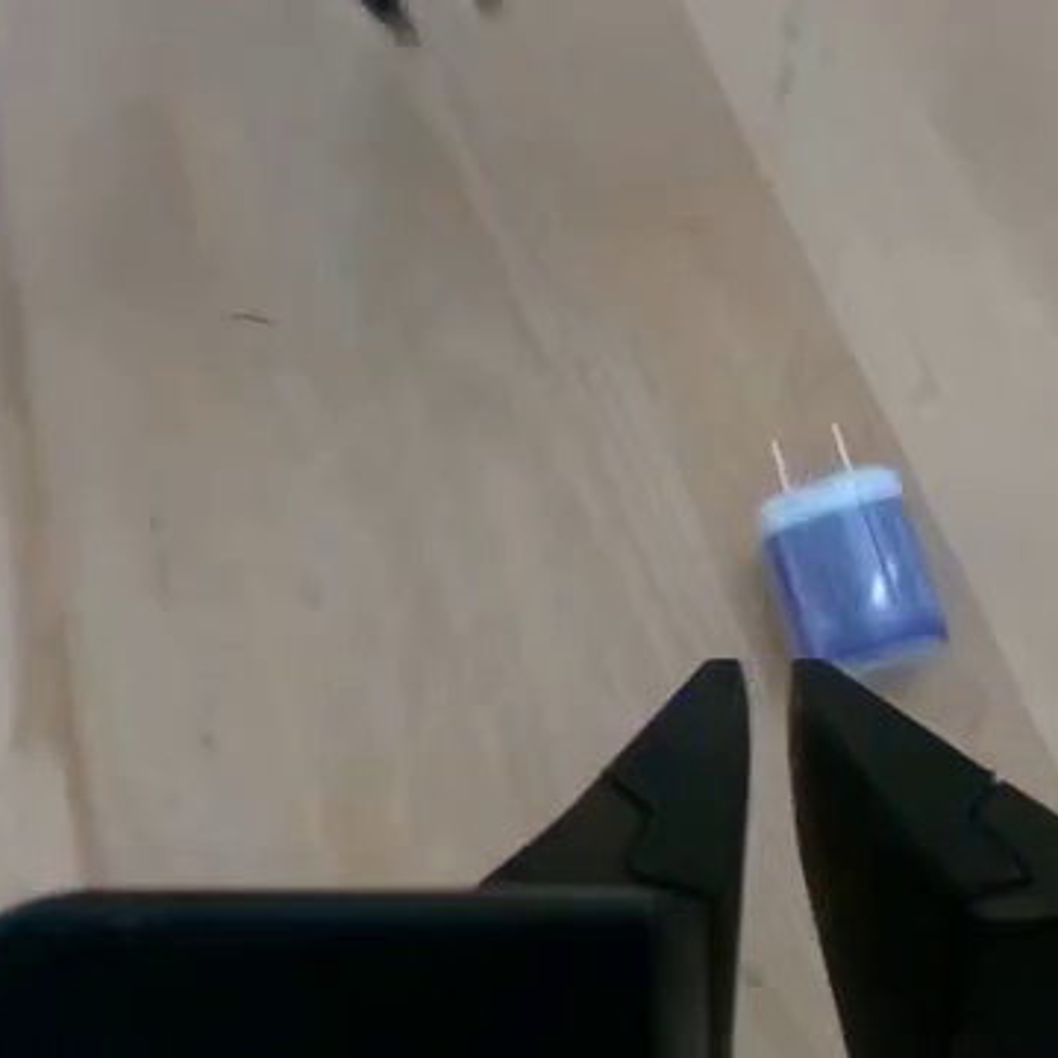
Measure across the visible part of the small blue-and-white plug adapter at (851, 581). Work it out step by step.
True size ≈ 3.7 cm
Edges: (817, 479), (881, 671)
Size in the image = √((881 - 817)² + (671 - 479)²) = 202 px
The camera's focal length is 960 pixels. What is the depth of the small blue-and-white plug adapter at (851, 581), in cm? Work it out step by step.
Distance from the camera = focal length · true size / size in the image = 960 · 3.7 / 202 = 17.6 cm
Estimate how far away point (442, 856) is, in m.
0.189
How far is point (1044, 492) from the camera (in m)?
0.208
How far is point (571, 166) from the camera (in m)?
0.244
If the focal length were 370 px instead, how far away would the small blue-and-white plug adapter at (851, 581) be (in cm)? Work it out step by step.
Distance from the camera = focal length · true size / size in the image = 370 · 3.7 / 202 = 6.8 cm
